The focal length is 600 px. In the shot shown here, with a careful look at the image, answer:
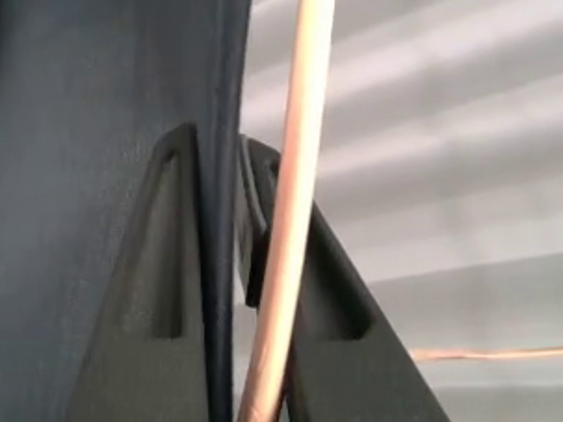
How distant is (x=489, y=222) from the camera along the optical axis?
116.4 cm

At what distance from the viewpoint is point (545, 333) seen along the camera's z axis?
1.106 meters

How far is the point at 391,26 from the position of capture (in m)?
1.291

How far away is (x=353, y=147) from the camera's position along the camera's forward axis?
1.316 m

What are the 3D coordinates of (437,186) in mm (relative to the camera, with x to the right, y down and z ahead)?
(289, -48, 1215)

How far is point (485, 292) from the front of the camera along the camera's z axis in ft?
3.809

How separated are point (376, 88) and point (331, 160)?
6.99 inches

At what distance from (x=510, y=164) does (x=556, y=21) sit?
0.852 feet

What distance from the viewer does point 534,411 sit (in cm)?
110.5

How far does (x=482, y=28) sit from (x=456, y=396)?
2.215 feet

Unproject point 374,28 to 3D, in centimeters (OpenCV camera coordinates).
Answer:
(19.3, -38.8, 131.2)

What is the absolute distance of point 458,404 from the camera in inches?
45.54

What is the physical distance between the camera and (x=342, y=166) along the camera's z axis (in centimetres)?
132.4

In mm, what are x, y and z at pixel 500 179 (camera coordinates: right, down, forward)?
(382, -59, 1157)

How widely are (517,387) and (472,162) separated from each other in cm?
39.4

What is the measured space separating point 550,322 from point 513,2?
56.8 cm

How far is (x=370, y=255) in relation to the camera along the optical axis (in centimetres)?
127.7

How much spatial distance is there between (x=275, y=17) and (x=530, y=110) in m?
0.580
